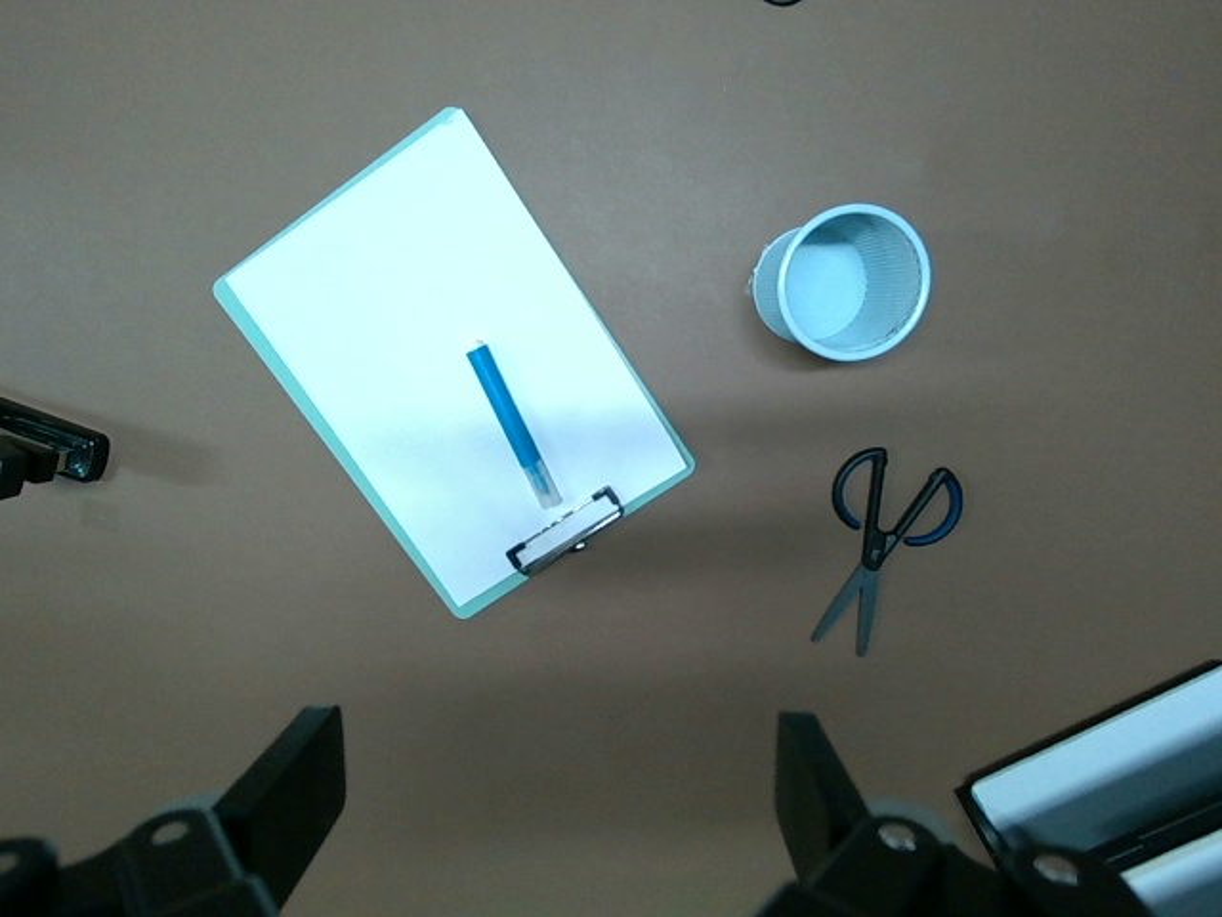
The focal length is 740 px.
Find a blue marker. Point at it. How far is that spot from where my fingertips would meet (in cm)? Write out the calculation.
Where the fingertips would meet: at (567, 731), depth ≈ 16.4 cm
Blue marker: at (520, 438), depth ≈ 53.7 cm
Ahead = object depth - fingertip depth = 53.7 - 16.4 = 37.3 cm
Right of the fingertips ≈ -5.8 cm
Down from the fingertips ≈ -7.7 cm
Total distance = √(ahead² + right² + down²) = √(37.3² + (-5.8)² + (-7.7)²) = 38.5 cm
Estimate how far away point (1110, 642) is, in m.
0.570
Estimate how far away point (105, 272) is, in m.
0.533
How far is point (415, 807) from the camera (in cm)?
61.1
